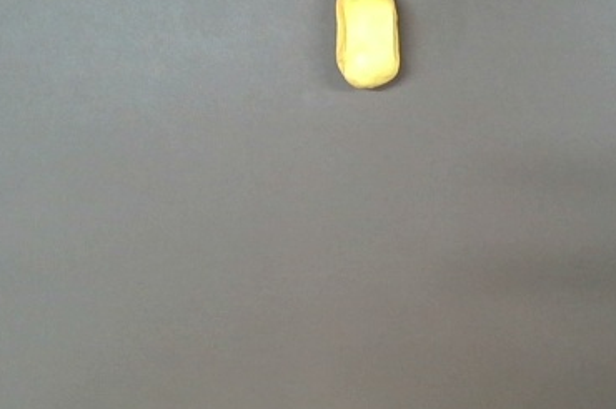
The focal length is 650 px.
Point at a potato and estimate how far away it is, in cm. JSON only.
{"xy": [368, 35], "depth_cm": 55.4}
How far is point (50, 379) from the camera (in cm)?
68.9
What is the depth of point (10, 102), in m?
0.623
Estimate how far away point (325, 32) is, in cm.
60.7
